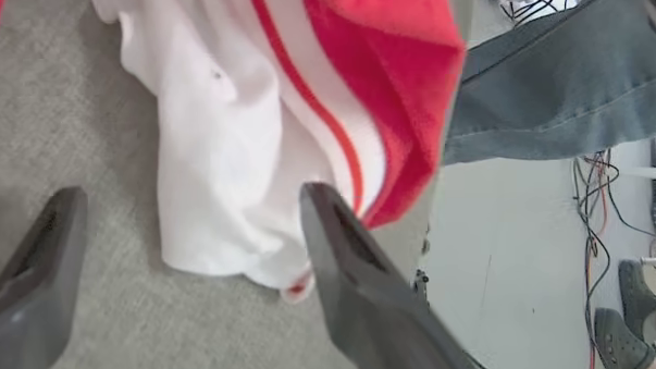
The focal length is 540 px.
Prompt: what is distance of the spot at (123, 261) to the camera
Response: approximately 12.4 centimetres

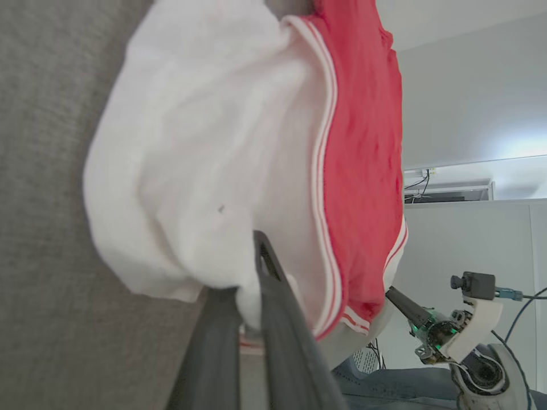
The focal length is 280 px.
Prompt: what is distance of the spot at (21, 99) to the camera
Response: approximately 5.9 centimetres

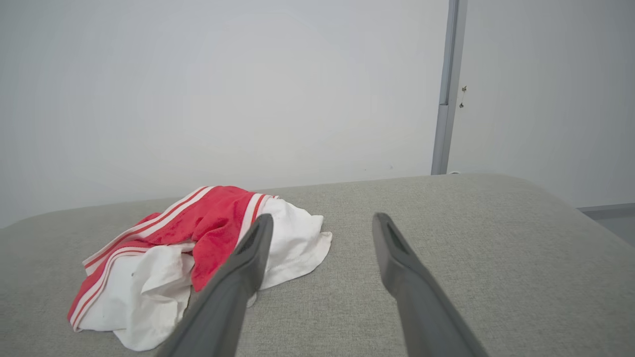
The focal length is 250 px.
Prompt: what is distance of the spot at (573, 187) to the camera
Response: approximately 70.3 centimetres

